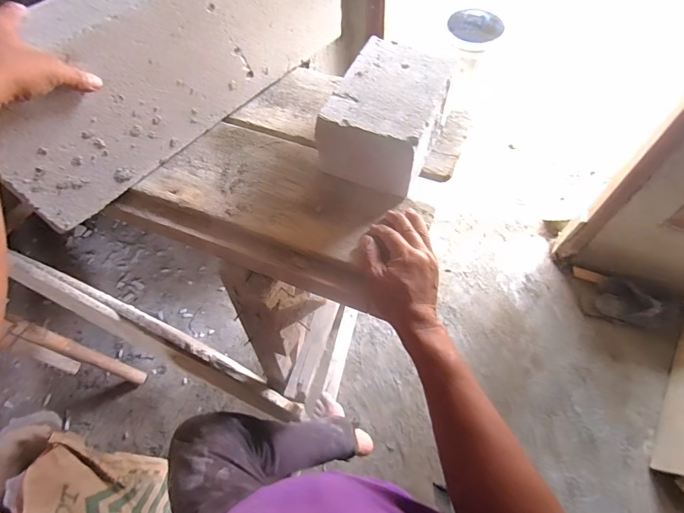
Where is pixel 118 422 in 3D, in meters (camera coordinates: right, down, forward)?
(-0.777, 0.577, 1.379)

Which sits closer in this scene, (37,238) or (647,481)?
(647,481)

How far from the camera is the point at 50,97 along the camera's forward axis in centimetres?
41.1

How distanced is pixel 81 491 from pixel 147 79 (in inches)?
39.83

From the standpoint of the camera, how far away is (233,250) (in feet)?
1.72

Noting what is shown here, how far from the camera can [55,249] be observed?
1.73 meters

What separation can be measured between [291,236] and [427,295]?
19.7 cm

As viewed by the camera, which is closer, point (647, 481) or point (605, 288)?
point (647, 481)

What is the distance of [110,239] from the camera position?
1.77 meters

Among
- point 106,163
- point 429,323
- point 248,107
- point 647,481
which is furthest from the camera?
point 647,481

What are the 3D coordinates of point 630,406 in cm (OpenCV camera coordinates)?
(96.7, 50.1, 128.0)

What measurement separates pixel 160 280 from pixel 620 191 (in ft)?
5.74

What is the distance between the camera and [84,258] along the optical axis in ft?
5.67

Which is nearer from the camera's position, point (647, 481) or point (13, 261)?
point (13, 261)

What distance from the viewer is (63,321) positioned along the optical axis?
61.34 inches

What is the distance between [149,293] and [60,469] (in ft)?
2.60

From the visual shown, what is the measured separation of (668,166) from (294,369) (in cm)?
115.9

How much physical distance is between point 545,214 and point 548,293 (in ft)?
1.24

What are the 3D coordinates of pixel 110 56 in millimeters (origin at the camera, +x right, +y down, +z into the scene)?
(-257, -223, 433)

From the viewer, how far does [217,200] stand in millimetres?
538

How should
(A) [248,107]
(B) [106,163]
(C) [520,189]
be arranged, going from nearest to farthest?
(B) [106,163]
(A) [248,107]
(C) [520,189]

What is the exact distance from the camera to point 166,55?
483mm

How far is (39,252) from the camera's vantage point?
176.8 centimetres
